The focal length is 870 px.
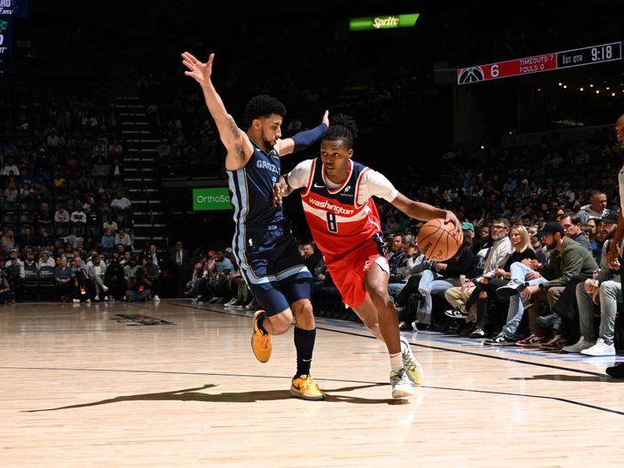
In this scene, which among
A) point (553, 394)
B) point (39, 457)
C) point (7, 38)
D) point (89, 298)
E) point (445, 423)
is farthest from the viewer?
point (7, 38)

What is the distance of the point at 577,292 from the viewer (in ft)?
24.8

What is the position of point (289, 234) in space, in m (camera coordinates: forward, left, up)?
(5.31, 0.14, 0.00)

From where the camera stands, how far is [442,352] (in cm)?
763

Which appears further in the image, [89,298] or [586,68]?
[586,68]

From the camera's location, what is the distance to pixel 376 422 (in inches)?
166

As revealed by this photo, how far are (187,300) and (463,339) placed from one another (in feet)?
34.8

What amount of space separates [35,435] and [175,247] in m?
16.3

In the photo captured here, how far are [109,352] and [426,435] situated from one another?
4.69 metres

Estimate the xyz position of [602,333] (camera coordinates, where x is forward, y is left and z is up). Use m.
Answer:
(7.27, -2.42, -0.83)

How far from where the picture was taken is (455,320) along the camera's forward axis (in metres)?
9.88

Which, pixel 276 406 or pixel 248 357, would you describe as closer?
pixel 276 406

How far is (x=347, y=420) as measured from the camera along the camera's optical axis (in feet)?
14.1

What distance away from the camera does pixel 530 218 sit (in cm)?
1474

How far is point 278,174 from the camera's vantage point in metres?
5.20

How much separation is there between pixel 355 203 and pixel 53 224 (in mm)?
16138

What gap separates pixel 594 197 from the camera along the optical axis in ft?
29.9

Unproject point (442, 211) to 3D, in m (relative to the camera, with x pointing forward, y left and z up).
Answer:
(5.05, -0.76, 0.13)

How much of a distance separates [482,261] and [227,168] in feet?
17.2

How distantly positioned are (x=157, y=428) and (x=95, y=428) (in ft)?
0.97

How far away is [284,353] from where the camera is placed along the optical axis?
779 cm

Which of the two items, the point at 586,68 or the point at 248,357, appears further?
the point at 586,68

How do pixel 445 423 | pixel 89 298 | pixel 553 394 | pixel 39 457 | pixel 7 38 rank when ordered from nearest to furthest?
pixel 39 457 < pixel 445 423 < pixel 553 394 < pixel 89 298 < pixel 7 38
